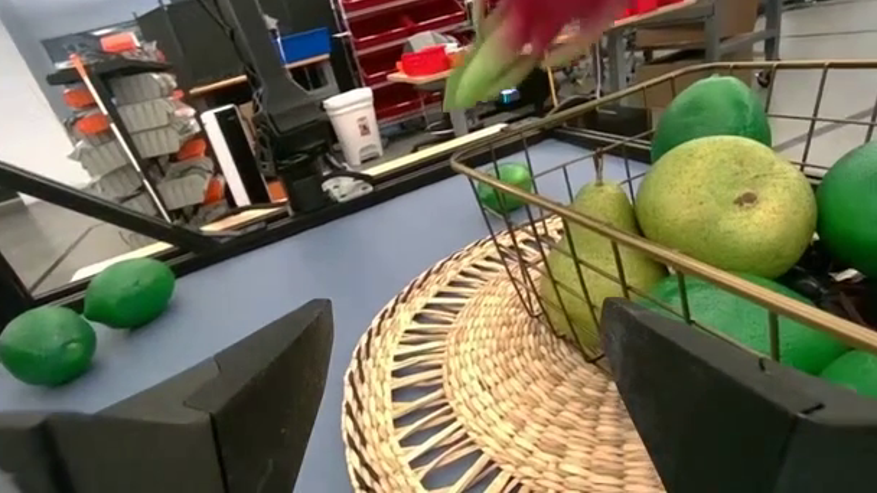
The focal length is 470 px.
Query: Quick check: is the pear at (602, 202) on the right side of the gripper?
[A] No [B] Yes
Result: [B] Yes
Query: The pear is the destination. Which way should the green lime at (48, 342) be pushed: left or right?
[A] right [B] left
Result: [A] right
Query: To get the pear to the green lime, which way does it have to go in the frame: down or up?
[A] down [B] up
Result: [A] down
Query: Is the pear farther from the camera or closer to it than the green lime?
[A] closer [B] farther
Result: [A] closer
